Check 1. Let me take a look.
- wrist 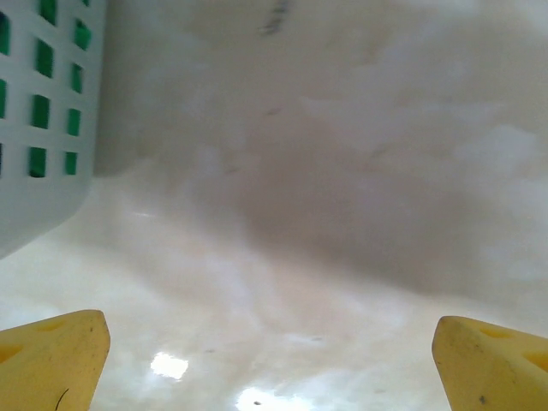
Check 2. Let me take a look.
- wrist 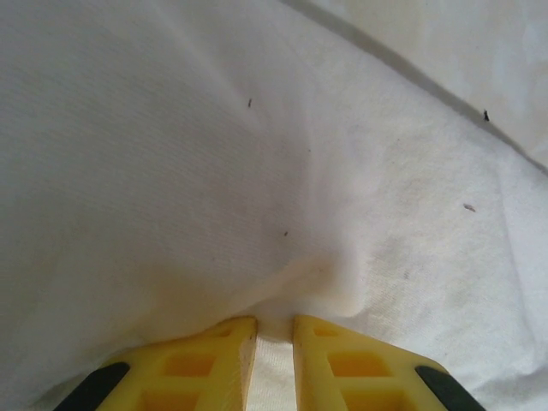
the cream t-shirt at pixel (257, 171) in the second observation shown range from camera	80 millimetres
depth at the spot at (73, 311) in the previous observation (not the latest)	123 millimetres
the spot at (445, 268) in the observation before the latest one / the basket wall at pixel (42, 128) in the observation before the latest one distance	122 millimetres
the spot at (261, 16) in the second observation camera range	75 millimetres
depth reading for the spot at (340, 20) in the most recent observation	82 millimetres
